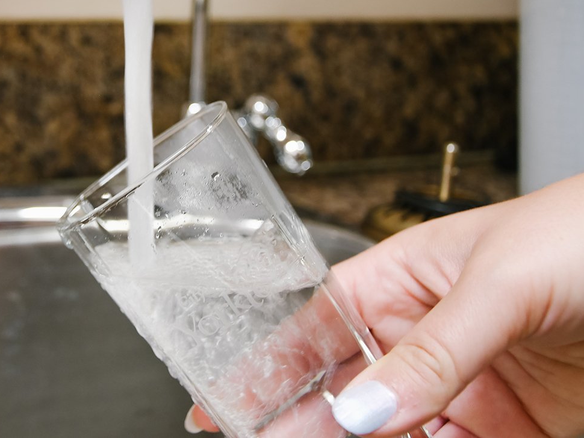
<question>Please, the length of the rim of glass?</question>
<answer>3 inches</answer>
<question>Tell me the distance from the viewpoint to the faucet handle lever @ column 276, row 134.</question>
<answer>27 inches</answer>
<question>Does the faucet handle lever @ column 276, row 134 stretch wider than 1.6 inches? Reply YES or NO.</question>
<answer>NO</answer>
